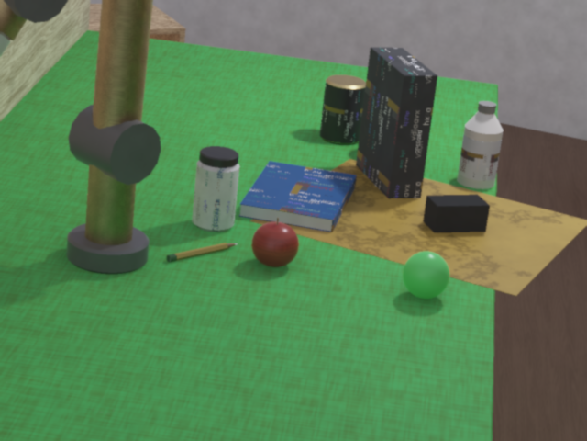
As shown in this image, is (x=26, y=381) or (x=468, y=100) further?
(x=468, y=100)

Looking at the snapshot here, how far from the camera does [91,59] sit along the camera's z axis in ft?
10.787

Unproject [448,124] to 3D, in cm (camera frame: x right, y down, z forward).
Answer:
(29.1, -18.0, 313.1)

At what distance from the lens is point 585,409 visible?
396.9cm

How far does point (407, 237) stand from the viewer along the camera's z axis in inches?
101.21

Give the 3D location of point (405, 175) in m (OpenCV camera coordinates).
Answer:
(0.183, -0.074, 2.714)

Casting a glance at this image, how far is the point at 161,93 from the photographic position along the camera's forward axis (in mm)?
3129

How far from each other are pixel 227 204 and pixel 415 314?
36.4 centimetres

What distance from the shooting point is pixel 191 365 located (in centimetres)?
209.1

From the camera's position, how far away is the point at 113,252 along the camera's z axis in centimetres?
231.4

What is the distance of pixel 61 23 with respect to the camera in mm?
3243

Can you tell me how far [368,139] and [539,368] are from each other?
4.995ft

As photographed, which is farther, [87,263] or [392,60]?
[392,60]

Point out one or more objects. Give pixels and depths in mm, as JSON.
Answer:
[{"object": "pencil", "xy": [199, 252], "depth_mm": 2415}, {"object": "box", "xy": [456, 213], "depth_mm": 2597}]

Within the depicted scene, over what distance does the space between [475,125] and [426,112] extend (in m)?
0.139

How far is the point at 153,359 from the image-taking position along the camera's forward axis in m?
2.095

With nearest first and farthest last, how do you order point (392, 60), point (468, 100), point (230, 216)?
point (230, 216) < point (392, 60) < point (468, 100)

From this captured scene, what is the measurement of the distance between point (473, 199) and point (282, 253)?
39.8 centimetres
